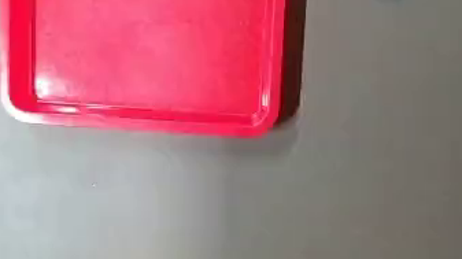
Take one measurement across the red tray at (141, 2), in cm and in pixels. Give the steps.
Actual span: about 32.6 cm
Opposite edges: (0, 6), (282, 20)
Apparent span = sqrt((282 - 0)^2 + (20 - 6)^2) = 282 px
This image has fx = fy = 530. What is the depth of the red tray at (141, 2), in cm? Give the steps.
Depth = focal length * actual span / apparent span = 530 * 32.6 / 282 = 61.3 cm
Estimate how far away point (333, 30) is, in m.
0.628
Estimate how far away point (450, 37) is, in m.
0.623
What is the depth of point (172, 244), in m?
0.668
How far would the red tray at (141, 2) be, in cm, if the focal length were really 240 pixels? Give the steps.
Depth = focal length * actual span / apparent span = 240 * 32.6 / 282 = 27.7 cm
